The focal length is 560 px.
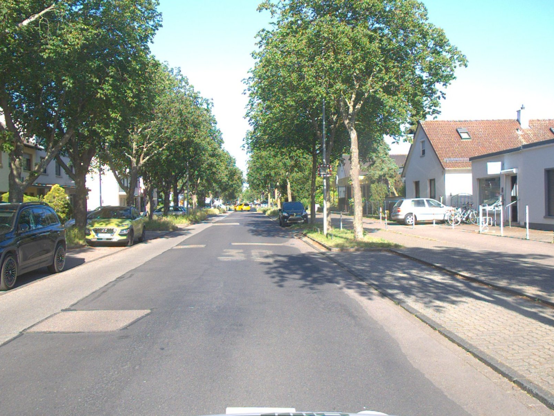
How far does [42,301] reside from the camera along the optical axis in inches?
367

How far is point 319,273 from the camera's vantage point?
12.6 m

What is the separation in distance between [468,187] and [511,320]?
28779 mm

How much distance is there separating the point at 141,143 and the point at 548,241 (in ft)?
86.1

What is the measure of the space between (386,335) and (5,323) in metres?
5.10

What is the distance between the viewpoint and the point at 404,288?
1037 cm

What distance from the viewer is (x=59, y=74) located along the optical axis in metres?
17.4

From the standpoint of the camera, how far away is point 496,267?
481 inches

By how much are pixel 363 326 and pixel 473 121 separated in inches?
1371

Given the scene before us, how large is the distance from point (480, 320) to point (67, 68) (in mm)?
15344

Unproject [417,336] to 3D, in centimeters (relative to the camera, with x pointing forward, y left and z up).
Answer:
(667, -167, -146)

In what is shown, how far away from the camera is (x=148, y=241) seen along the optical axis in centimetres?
2498

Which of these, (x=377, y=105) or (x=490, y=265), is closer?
(x=490, y=265)

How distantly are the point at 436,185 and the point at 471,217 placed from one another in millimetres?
7305

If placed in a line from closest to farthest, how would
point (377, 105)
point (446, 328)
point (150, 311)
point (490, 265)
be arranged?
point (446, 328)
point (150, 311)
point (490, 265)
point (377, 105)

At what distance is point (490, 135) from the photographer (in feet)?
122

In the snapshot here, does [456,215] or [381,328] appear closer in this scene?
[381,328]

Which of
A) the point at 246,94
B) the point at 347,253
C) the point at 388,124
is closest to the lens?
the point at 347,253

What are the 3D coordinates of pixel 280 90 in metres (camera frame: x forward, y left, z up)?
(17.99, -0.12, 3.60)

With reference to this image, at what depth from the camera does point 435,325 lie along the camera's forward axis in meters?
7.25

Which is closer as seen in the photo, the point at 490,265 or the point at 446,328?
the point at 446,328

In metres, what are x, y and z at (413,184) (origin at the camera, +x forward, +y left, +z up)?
(41.38, -10.09, 1.67)

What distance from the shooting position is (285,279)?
11.8 meters
